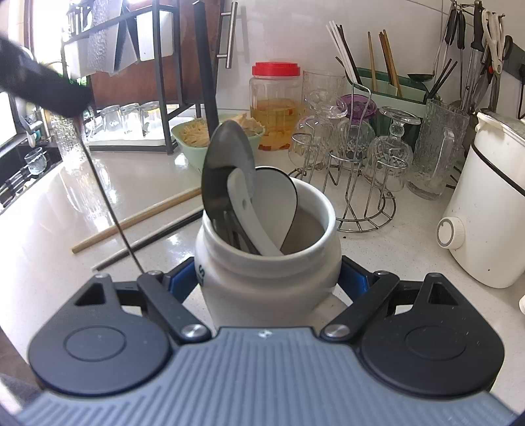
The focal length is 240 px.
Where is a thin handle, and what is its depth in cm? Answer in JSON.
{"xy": [232, 13], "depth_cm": 38.2}
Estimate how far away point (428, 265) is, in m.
0.240
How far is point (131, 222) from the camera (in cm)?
28.8
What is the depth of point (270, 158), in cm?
44.3
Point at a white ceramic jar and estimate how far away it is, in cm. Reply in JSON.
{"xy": [246, 290], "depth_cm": 9.2}
